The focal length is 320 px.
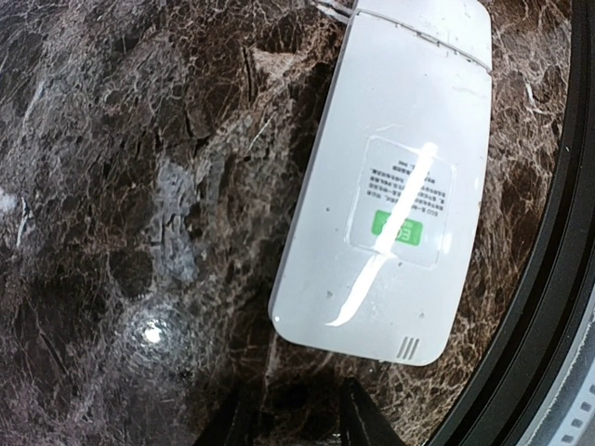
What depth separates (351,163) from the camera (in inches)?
3.27

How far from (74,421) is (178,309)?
0.231 feet

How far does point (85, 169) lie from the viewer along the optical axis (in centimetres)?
9.3

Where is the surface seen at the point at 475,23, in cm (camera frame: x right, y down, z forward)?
(7.0, -7.6, 9.0)

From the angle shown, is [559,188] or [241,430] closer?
[241,430]

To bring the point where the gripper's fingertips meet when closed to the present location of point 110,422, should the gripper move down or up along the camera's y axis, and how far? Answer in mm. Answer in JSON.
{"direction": "down", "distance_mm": 20}

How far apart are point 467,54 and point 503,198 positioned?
57 mm

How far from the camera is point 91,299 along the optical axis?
9.2 cm

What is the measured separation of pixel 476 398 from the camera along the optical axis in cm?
10.2

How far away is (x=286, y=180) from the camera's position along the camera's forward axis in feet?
0.324

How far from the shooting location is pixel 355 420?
2.83 inches

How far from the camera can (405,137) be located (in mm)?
85

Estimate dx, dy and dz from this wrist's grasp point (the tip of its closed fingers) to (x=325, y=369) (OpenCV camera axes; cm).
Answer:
(1.0, -0.6, 0.5)

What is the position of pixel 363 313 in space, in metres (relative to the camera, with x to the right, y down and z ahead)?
(0.020, 0.024, 0.081)

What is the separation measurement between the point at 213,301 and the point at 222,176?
39mm

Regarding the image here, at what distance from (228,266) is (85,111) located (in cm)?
7.6

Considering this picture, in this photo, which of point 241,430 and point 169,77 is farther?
point 169,77

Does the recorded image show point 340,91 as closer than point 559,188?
Yes

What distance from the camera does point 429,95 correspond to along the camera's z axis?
3.39 inches

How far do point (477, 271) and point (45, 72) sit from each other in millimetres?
187

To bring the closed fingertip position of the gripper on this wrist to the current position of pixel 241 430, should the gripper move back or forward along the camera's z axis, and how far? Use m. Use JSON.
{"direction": "back", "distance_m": 0.017}

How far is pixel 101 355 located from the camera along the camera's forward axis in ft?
0.299

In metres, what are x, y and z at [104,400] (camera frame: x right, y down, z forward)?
(-0.067, 0.064, 0.090)

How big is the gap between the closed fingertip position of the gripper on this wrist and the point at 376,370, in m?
0.028

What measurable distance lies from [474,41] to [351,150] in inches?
2.73
